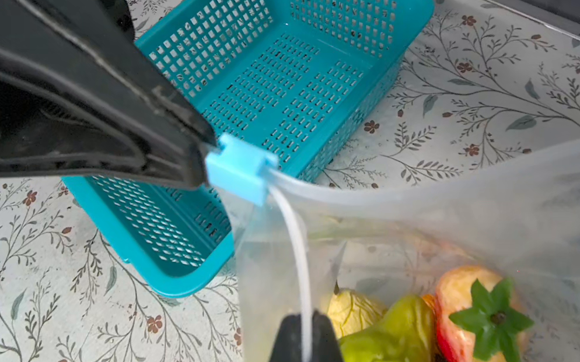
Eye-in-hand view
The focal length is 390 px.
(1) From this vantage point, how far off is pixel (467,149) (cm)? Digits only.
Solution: 39.9
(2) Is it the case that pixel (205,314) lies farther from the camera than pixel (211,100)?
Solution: no
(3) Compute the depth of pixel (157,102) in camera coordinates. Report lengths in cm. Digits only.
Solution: 8.5
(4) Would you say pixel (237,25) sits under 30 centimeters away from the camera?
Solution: no
